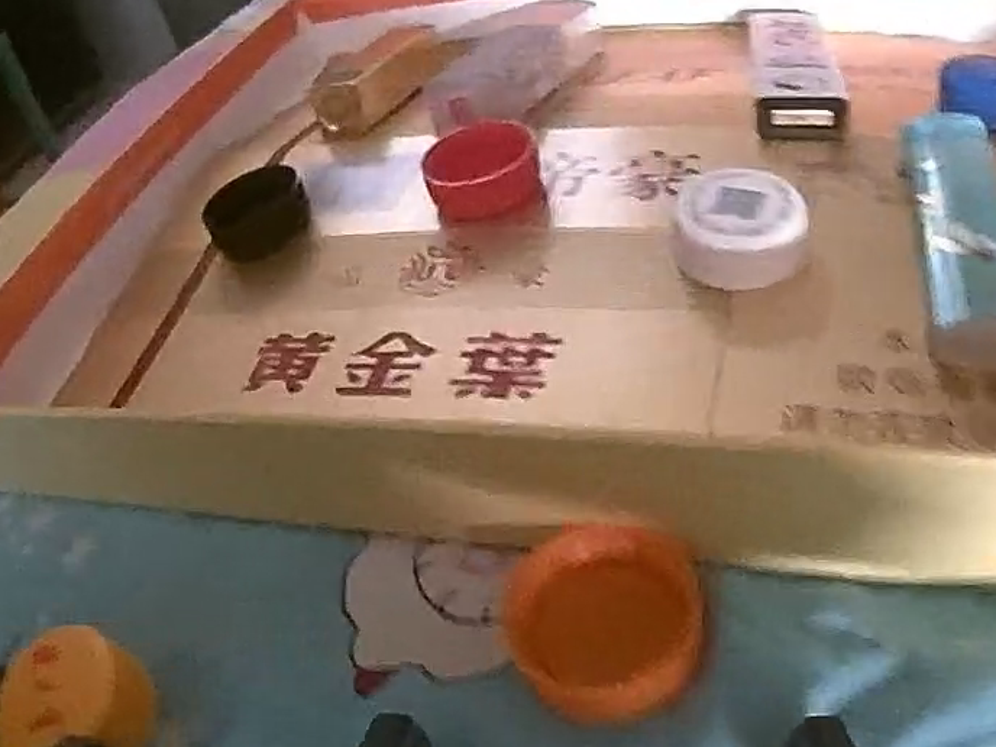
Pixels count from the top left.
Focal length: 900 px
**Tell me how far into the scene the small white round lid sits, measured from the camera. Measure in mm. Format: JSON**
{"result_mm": 181}

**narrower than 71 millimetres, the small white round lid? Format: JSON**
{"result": true}

